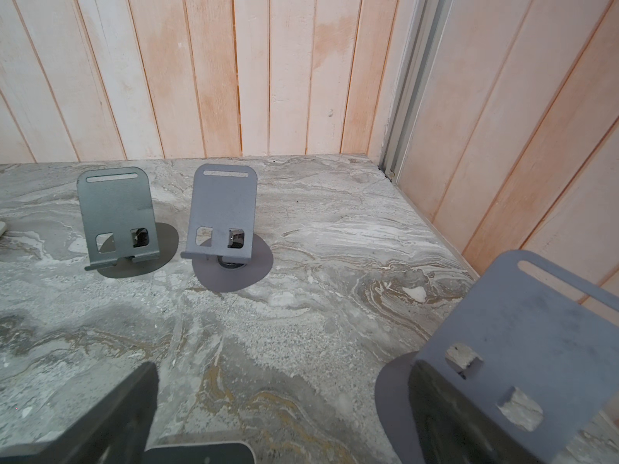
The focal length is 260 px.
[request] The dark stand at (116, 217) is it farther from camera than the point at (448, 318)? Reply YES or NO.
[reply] YES.
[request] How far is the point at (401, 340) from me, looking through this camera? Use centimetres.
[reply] 22.7 centimetres.
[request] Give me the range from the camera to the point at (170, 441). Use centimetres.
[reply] 15.6 centimetres.
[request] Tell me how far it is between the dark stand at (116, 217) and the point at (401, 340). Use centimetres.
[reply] 27.1 centimetres.
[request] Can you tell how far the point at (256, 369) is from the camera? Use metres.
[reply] 0.194 metres.
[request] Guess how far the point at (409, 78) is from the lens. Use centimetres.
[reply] 42.3 centimetres.
